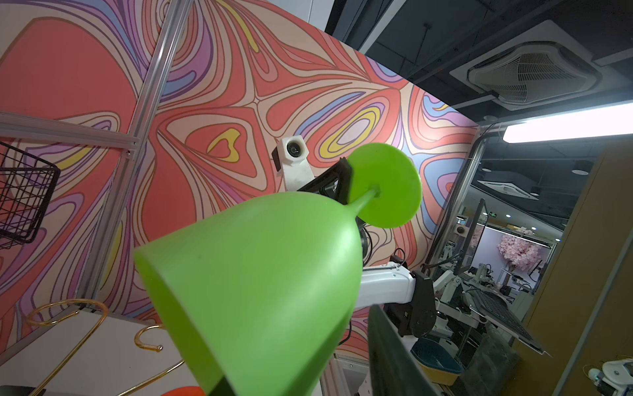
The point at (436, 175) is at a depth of 80.0 cm.
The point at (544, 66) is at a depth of 183.9 cm.
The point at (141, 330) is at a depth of 57.8 cm.
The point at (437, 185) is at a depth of 80.8 cm.
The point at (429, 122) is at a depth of 76.1 cm.
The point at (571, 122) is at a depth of 55.2 cm.
